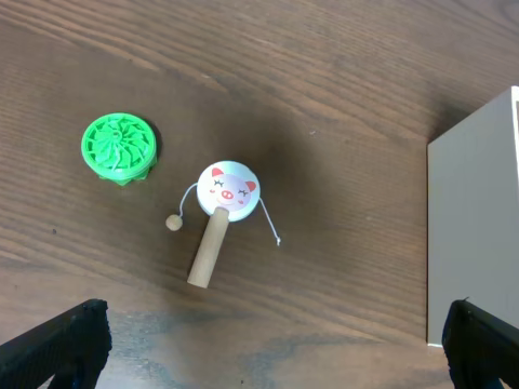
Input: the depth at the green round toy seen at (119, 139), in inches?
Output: The depth is 9.9in.
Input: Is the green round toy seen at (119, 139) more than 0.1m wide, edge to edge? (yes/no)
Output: no
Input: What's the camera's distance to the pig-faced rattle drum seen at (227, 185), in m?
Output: That's 0.278m.
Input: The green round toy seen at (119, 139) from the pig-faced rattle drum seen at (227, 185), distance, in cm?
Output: Roughly 8.5cm in a straight line.
